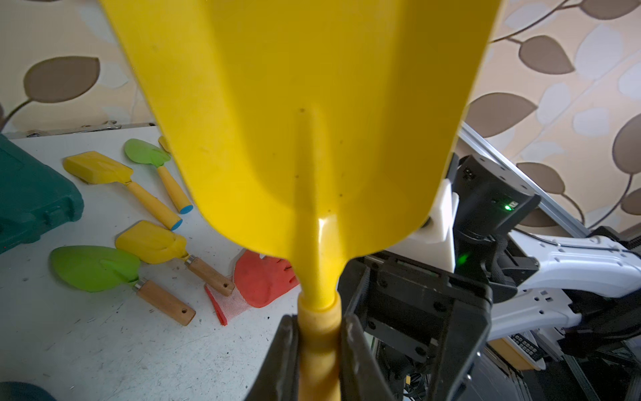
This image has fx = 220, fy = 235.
Input: Quick one: depth of point x=508, y=212? Answer in meters. Tell me briefly.
Output: 0.180 metres.
Input: Quick one: depth of point x=83, y=233? Answer in meters. Tell me briefly.
Output: 0.332 metres.
Input: Quick one: depth of point x=393, y=341? Answer in meters. Tell me briefly.
Output: 0.178 metres.
Input: Quick one: depth of point x=220, y=324? Answer in meters. Tell me briefly.
Output: 0.356 metres.
